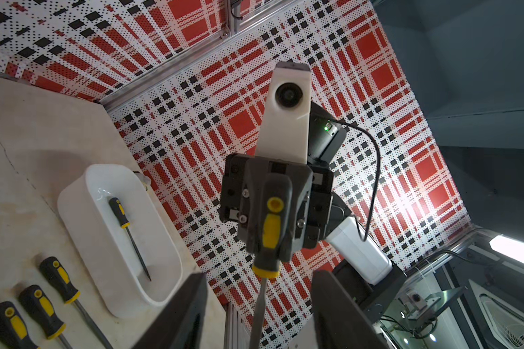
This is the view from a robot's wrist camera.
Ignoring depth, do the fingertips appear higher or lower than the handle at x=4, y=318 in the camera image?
Higher.
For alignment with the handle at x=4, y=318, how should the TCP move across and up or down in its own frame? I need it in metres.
Left: 0.245 metres; down: 0.144 metres.
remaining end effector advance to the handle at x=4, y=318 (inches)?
2.7 inches.
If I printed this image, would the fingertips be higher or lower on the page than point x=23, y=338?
Higher.
